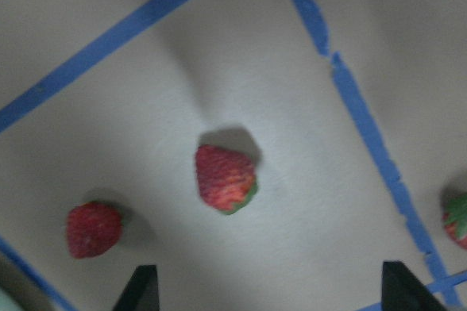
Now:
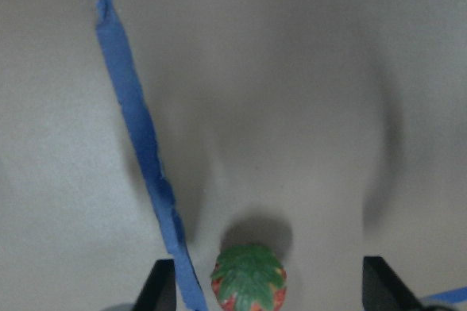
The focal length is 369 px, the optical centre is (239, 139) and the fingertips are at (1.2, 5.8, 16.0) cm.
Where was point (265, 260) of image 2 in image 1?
out of view
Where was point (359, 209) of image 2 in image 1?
out of view
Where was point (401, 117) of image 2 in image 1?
out of view
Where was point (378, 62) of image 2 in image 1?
out of view
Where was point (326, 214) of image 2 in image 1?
out of view
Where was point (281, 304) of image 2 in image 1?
out of view
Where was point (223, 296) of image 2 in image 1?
[460, 234]
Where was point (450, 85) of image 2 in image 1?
out of view
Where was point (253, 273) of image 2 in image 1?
out of view
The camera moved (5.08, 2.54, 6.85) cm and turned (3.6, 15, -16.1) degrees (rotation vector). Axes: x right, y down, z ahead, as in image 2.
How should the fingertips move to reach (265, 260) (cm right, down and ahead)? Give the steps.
Same point in image 1: out of view, so can't triangulate
Depth: about 15.2 cm
Right of the camera = (x - centre x) * depth / focal length = (265 - 239) * 15.2 / 369 = 1.1 cm
Down from the camera = (y - centre y) * depth / focal length = (260 - 139) * 15.2 / 369 = 5.0 cm
From the fingertips = (right, down, depth) - fingertips = (1.1, 5.0, 15.2) - (1.2, 5.8, 16.0) = (-0.1, -0.8, -0.8) cm
Between the fingers? yes
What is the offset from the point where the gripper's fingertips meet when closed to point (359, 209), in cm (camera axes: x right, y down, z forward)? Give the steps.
Same point in image 1: out of view, so can't triangulate
Depth: about 16.6 cm
Right of the camera = (x - centre x) * depth / focal length = (359 - 239) * 16.6 / 369 = 5.4 cm
Down from the camera = (y - centre y) * depth / focal length = (209 - 139) * 16.6 / 369 = 3.1 cm
From the fingertips = (right, down, depth) - fingertips = (5.4, 3.1, 16.6) - (1.2, 5.8, 16.0) = (4.2, -2.7, 0.6) cm
Between the fingers? no
